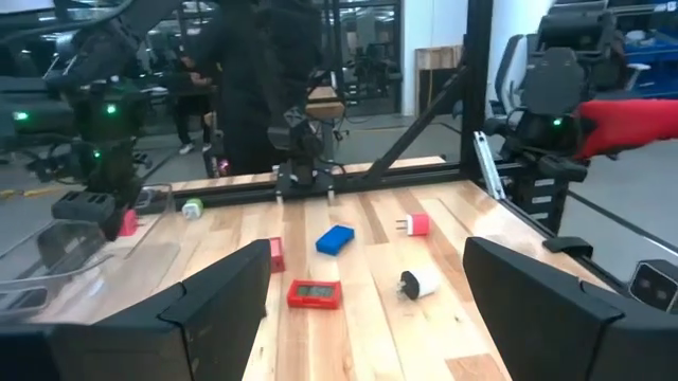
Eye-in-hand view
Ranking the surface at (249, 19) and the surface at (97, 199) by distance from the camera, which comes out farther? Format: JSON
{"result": "surface at (249, 19)"}

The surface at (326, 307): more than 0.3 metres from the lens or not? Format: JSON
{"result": true}

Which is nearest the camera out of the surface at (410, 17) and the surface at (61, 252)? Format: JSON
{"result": "surface at (61, 252)"}

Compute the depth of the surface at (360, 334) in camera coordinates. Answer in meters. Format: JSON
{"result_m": 0.376}

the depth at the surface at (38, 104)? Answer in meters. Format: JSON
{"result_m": 0.368}

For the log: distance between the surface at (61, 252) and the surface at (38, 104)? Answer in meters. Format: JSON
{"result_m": 0.288}

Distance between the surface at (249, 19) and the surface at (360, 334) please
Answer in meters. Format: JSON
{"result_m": 0.506}

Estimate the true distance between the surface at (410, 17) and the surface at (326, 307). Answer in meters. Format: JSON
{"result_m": 5.001}

